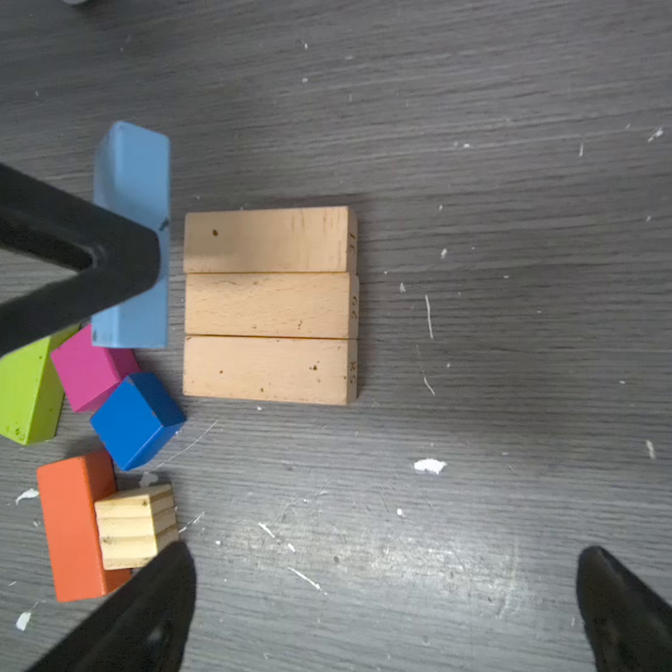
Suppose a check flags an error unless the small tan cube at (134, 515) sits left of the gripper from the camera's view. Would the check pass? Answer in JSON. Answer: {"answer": "yes"}
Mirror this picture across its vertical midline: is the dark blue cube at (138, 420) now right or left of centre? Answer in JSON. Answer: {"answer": "right"}
